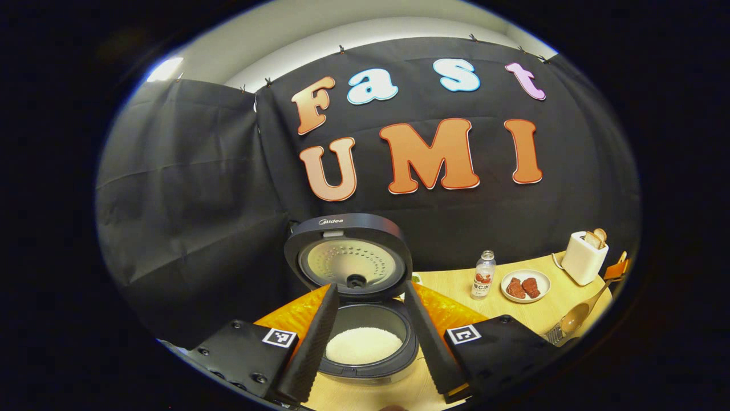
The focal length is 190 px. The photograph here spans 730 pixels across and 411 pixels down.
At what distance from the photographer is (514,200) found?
57.4 cm

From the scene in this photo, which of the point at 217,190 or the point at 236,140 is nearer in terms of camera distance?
the point at 217,190

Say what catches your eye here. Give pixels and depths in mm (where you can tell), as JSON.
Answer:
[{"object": "rice cooker", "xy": [365, 369]}, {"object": "orange bag", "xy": [450, 313], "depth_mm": 86}, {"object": "wooden spoon", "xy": [572, 318]}, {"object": "wire chopstick holder", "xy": [551, 334]}]

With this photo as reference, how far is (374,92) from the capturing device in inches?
26.76

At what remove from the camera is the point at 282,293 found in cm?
85.7

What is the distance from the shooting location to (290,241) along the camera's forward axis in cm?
28.7

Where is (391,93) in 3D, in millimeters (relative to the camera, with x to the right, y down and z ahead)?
(116, -571, 657)

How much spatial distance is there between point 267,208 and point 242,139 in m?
0.48

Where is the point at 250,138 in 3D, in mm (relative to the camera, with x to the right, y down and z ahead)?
(-683, -460, 863)

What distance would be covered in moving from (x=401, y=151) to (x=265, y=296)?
1026mm

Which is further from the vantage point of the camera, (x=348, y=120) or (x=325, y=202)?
(x=325, y=202)

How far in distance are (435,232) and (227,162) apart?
1.05m

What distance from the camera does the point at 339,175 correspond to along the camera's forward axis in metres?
0.83

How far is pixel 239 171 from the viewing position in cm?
76.6

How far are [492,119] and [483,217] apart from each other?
0.47 m

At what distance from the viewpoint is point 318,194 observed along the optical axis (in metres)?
0.91

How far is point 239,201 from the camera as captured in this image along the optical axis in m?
0.74

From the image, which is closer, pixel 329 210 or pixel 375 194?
pixel 375 194
